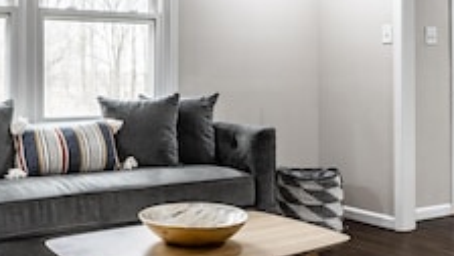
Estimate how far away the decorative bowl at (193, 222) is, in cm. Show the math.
Endpoints: (138, 217), (248, 217)
Actual span ≈ 39.3 cm
Apparent span = 248 − 138 = 110 px
Focal length ≈ 670 px
Depth = focal length × actual span / apparent span = 670 × 39.3 / 110 = 239.4 cm
